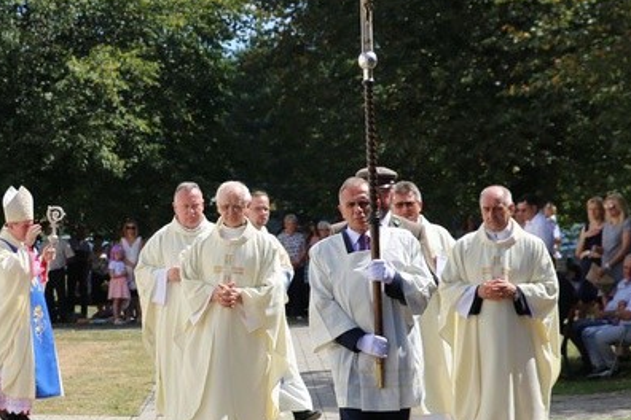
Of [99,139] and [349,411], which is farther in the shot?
[99,139]

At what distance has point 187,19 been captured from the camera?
1539 inches

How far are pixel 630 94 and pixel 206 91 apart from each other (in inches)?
832

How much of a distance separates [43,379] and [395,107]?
2074cm

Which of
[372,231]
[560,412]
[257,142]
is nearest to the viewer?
[372,231]

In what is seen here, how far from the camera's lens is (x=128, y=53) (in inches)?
1488

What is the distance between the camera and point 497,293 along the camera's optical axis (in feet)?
38.2

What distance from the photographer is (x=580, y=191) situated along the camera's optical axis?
117ft

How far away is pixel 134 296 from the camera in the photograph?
1326 inches

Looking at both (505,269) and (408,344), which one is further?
(505,269)

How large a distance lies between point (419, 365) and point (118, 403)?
25.8ft

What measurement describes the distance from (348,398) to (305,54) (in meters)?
28.3

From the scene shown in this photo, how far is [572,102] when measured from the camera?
32.3 meters

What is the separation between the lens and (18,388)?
15.2m

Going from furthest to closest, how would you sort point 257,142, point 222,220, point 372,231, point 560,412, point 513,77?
1. point 257,142
2. point 513,77
3. point 560,412
4. point 222,220
5. point 372,231

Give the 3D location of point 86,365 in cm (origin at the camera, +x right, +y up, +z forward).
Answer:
(-289, -196, 2241)

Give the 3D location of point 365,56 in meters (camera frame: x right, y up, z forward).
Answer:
(0.26, 0.81, 9.44)

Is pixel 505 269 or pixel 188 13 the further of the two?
pixel 188 13

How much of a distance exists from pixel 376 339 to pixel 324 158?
96.7ft

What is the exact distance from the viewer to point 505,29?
99.7 ft

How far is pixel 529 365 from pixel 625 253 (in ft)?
29.7

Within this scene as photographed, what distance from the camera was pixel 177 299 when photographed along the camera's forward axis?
13.3 metres

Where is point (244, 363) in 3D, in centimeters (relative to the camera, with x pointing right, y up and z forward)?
(-46, -99, 1148)
